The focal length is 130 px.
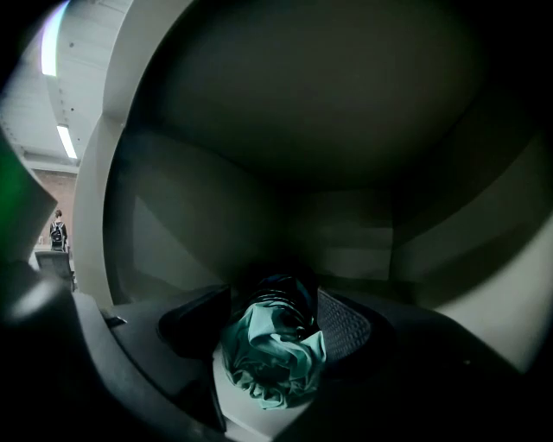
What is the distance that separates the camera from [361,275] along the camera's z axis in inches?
11.56

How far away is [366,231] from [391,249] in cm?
8.1

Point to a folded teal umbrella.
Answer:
[275, 357]

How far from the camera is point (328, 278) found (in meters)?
0.334

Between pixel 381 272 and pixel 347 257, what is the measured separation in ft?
0.323

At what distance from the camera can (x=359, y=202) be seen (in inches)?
12.10

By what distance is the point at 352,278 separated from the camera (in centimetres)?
30.4

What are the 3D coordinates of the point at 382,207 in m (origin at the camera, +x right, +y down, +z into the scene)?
(0.270, -0.034, 0.279)

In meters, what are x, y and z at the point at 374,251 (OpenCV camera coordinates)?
(0.252, 0.079, 0.284)

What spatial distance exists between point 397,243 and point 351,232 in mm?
122

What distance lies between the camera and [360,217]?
30.6 centimetres

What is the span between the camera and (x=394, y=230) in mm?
260

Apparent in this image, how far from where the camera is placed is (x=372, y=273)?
280 mm

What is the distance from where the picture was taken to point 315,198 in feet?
1.193
